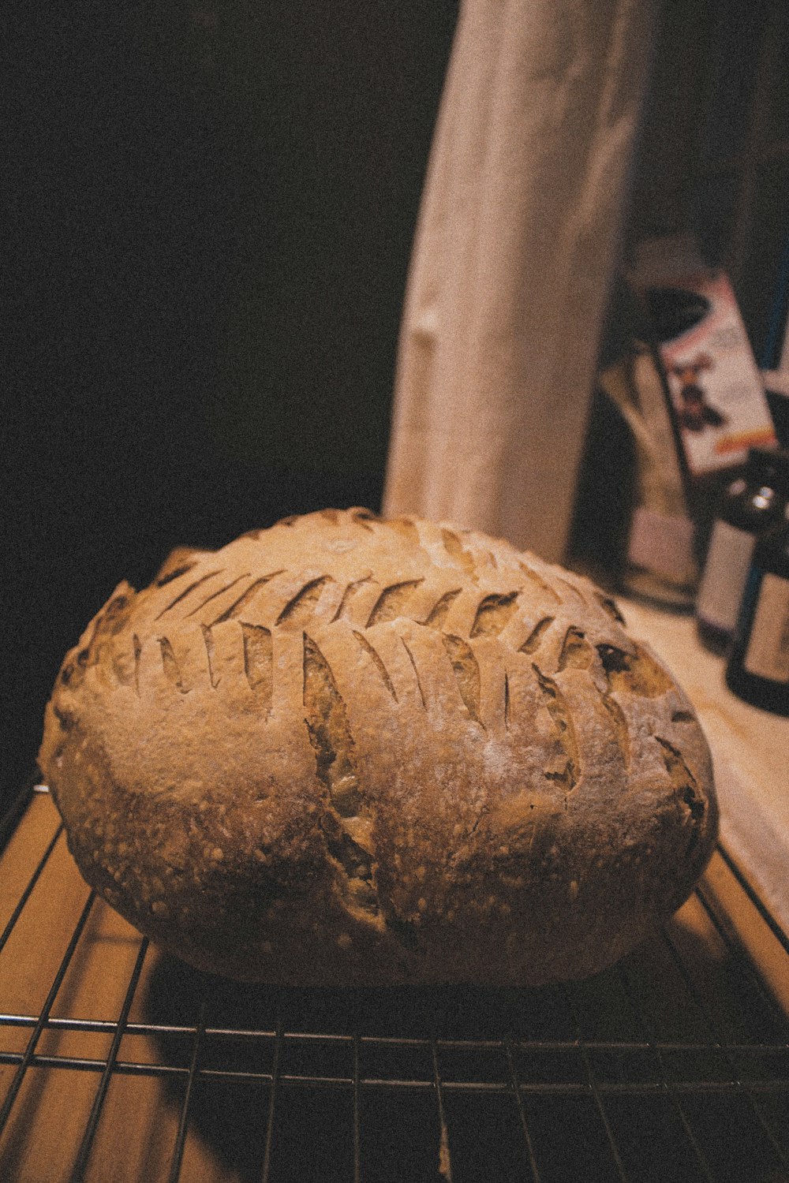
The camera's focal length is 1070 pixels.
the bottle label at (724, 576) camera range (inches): 22.8
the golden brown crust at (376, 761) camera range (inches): 14.1
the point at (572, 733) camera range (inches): 14.5
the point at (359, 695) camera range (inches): 14.3
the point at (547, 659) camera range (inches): 14.9
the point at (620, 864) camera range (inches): 14.4
